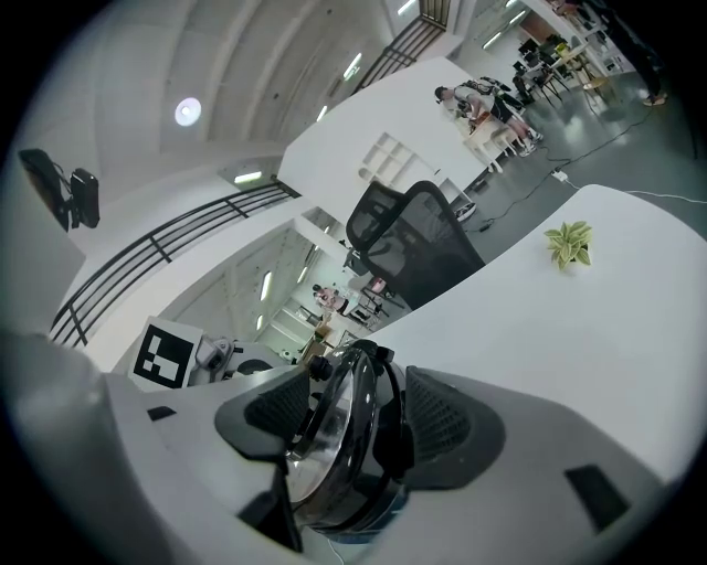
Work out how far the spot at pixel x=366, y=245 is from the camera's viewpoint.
Roughly 83.6 centimeters.
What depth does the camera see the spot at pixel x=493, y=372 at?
Roughly 21.4 centimeters.
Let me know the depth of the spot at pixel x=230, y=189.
Roughly 327.1 centimeters.
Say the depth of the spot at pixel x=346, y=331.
Roughly 263.6 centimeters.
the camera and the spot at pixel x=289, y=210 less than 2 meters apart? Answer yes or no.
No.
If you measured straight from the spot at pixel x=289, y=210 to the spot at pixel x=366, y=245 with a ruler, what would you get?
Roughly 341.6 centimeters.
